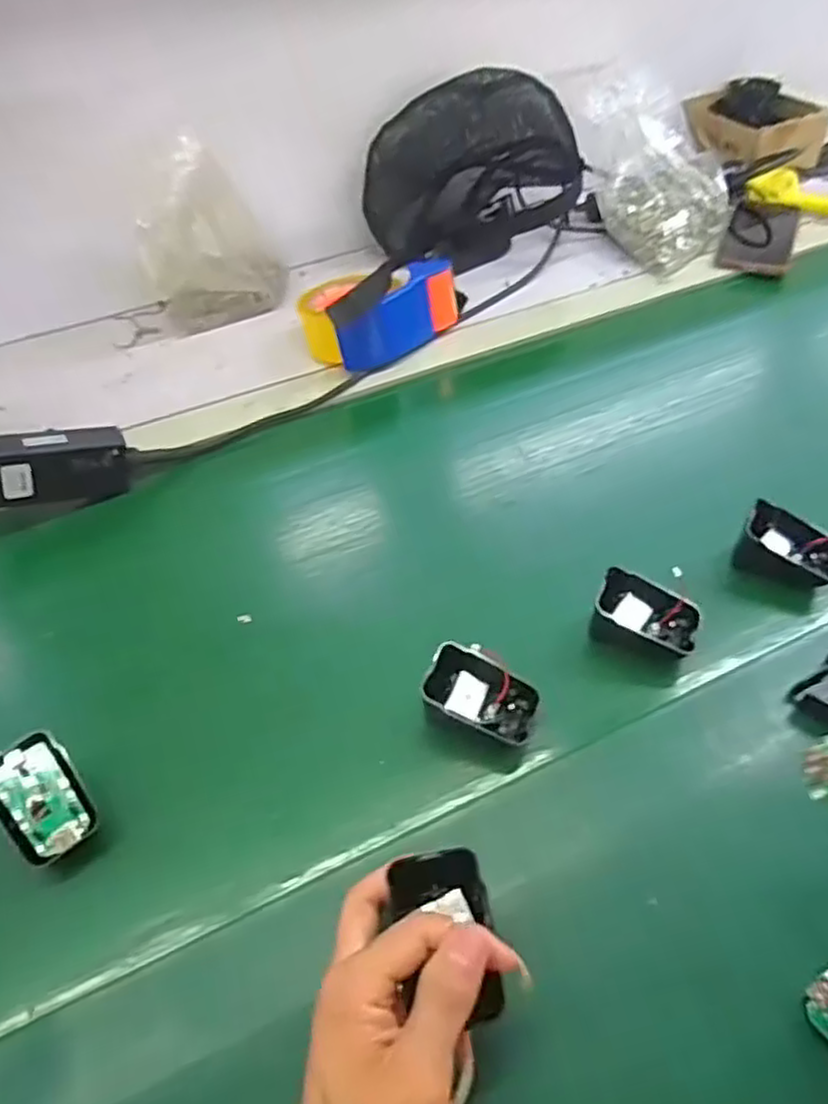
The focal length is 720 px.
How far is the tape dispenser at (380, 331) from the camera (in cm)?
74.0
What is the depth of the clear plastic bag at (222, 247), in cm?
76.4
